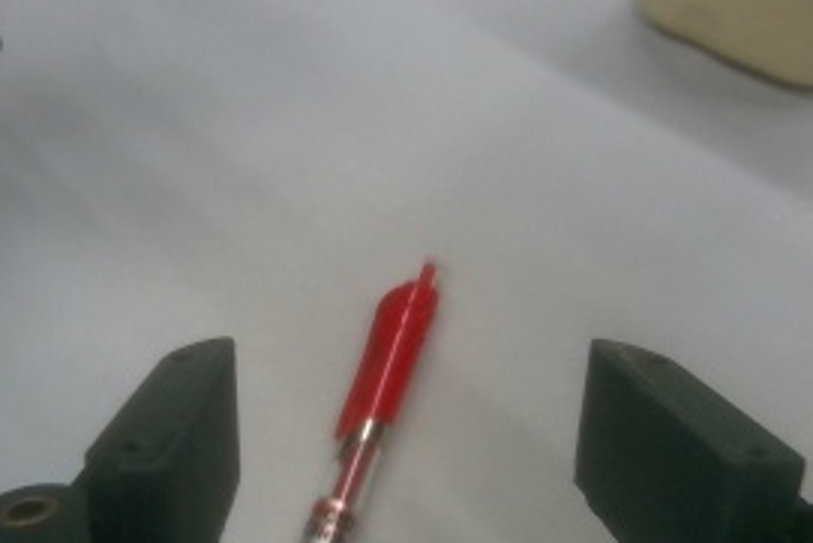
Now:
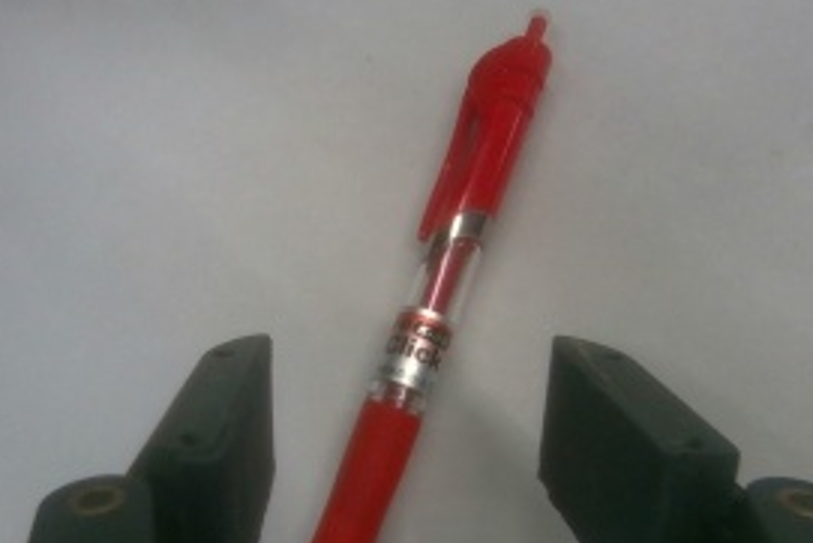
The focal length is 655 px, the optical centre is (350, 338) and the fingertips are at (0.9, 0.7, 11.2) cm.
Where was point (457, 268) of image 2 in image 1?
[362, 465]
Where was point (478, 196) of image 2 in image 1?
[381, 405]
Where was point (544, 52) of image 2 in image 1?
[433, 294]
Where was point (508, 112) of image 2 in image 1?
[404, 341]
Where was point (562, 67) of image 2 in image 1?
[451, 298]
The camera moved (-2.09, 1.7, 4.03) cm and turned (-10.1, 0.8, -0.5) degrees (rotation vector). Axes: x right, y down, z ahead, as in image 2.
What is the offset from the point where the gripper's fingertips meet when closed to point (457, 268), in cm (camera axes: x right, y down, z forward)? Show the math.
Same point in image 1: (362, 465)
Lens distortion: small
Corrected for the turn = (362, 465) rotated by (10.1, -0.8, 0.5) degrees = (352, 348)
Shift in x = 352 - 457 = -105 px
Pixels from centre = 352 - 350 = 2 px
Depth = (focal length * move right - pixels from centre * move ahead) / shift = (655 * (-2.09) - 2 * 4.03) / (-105) = (-1368.95 - 8.06) / (-105) = -1377.01 / (-105) = 13.1 cm
Right of the camera = (x - centre x) * depth / focal length = (457 - 350) * 13.1 / 655 = 2.1 cm
Down from the camera = (y - centre y) * depth / focal length = (268 - 338) * 13.1 / 655 = -1.4 cm
Offset = (right, down, depth) - fingertips = (2.1, -1.4, 13.1) - (0.9, 0.7, 11.2) = (1.2, -2.1, 1.9) cm
Would closing now pinch that exact spot? no
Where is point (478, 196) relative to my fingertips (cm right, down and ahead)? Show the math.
Same point in image 1: (381, 405)
Lens distortion: small
Corrected for the turn = (381, 405) rotated by (10.1, -0.8, 0.5) degrees = (372, 289)
Shift in x = 372 - 478 = -106 px
Pixels from centre = 372 - 350 = 22 px
Depth = (focal length * move right - pixels from centre * move ahead) / shift = (655 * (-2.09) - 22 * 4.03) / (-106) = (-1368.95 - 88.66) / (-106) = -1457.61 / (-106) = 13.8 cm
Right of the camera = (x - centre x) * depth / focal length = (478 - 350) * 13.8 / 655 = 2.7 cm
Down from the camera = (y - centre y) * depth / focal length = (196 - 338) * 13.8 / 655 = -3.0 cm
Offset = (right, down, depth) - fingertips = (2.7, -3.0, 13.8) - (0.9, 0.7, 11.2) = (1.8, -3.7, 2.6) cm
Would closing now pinch that exact spot? no
